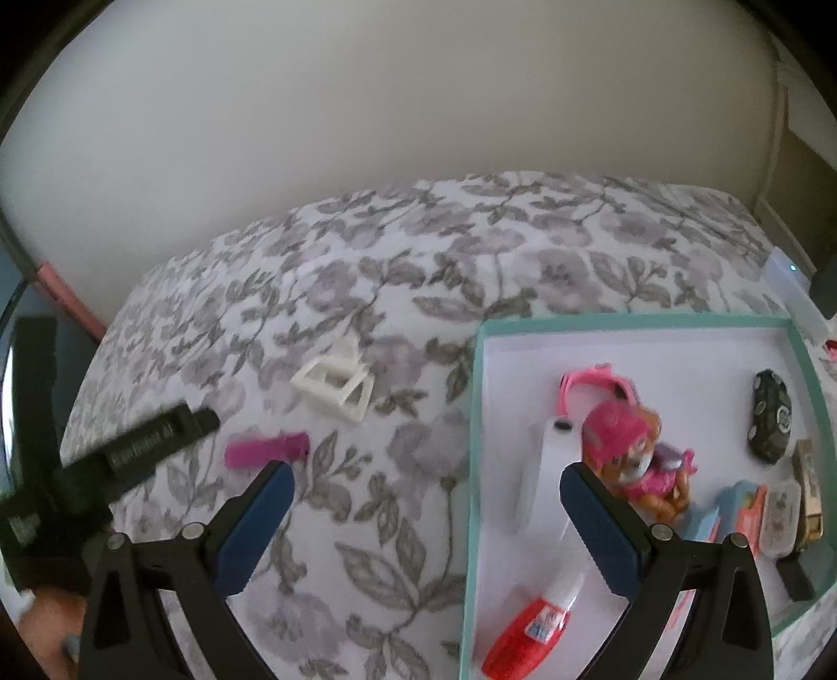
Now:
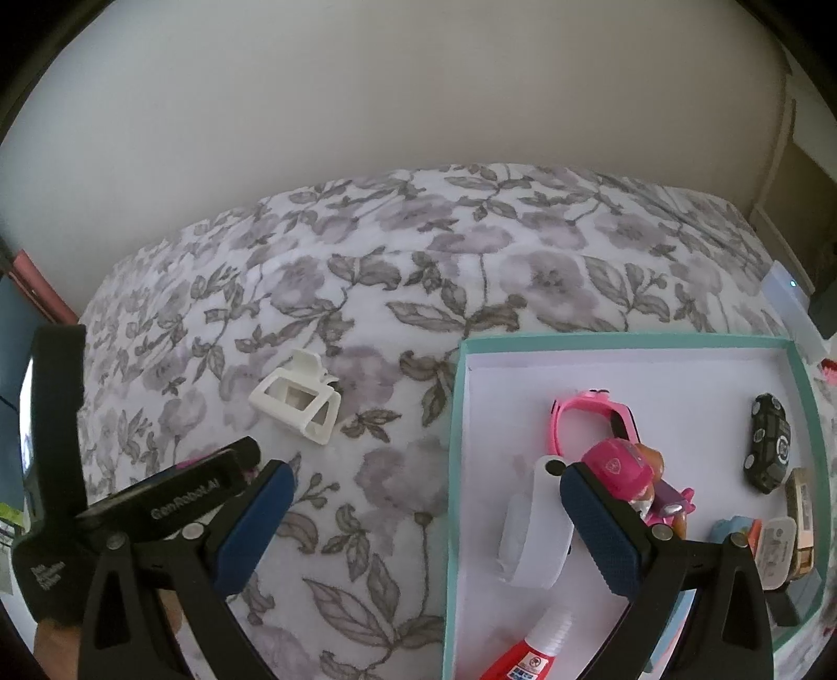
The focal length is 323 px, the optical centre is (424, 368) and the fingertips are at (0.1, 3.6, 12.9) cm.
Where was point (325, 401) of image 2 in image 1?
[359, 382]
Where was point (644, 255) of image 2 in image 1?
[646, 248]
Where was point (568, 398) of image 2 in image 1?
[575, 372]
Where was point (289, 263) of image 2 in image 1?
[322, 266]
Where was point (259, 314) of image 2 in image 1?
[296, 312]
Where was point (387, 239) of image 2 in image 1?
[411, 243]
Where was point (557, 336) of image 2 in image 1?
[565, 318]
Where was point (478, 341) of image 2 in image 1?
[494, 325]
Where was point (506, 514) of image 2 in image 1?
[522, 478]
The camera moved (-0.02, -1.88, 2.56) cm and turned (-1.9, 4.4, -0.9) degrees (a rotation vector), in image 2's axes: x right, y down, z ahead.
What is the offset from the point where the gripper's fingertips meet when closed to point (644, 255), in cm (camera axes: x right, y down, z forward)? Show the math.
Match in image 1: (646, 248)
Lens distortion: too large to triangulate
Depth ≈ 22.4 cm
Right of the camera ≈ 19.5 cm
Down from the camera ≈ -10.1 cm
Offset = (right, down, depth) − fingertips = (19.5, -10.1, 22.4) − (0.1, 3.6, 12.9) = (19.4, -13.7, 9.5) cm
Is that point where the fingertips would close? no
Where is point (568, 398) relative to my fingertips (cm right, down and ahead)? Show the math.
Match in image 1: (575, 372)
Lens distortion: small
Corrected for the turn = (575, 372) rotated by (1.9, -4.4, 0.9) degrees = (546, 363)
Disparity in y = 363 − 398 = -35 px
Pixels from centre = 363 − 368 = -5 px
Depth = (focal length × move down − pixels from centre × move ahead) / disparity = (323 × (-1.88) − (-5) × 2.56) / (-35) = (-607.24 − (-12.8)) / (-35) = -594.44 / (-35) = 17.0 cm
Right of the camera ≈ 8.2 cm
Down from the camera ≈ 1.7 cm
Offset = (right, down, depth) − fingertips = (8.2, 1.7, 17.0) − (0.1, 3.6, 12.9) = (8.1, -1.9, 4.1) cm
Is that point where the fingertips would close? no
